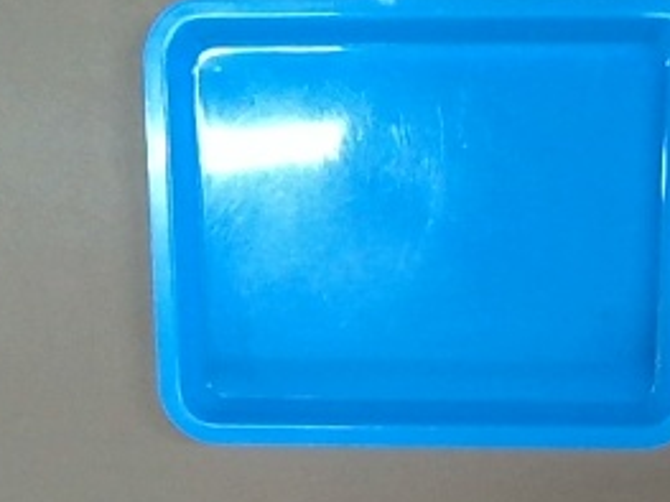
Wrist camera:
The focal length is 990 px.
What is the distance between the camera and pixel (589,67)?
1) 333 millimetres
2) 606 millimetres
-> 2
How far does pixel (301,304) lie from the point of view of this shot?
1) 207 millimetres
2) 361 millimetres
3) 630 millimetres
4) 119 millimetres
-> 3
Please determine how far apart pixel (77,345) and pixel (589,67) are.
1) 364 millimetres
2) 604 millimetres
3) 1002 millimetres
-> 1
Checking: how far is pixel (640,266) from my camera right now?
1) 605 millimetres
2) 323 millimetres
-> 1
What depth does the camera see pixel (495,467) at?
1) 620 millimetres
2) 1895 millimetres
3) 1083 millimetres
-> 1
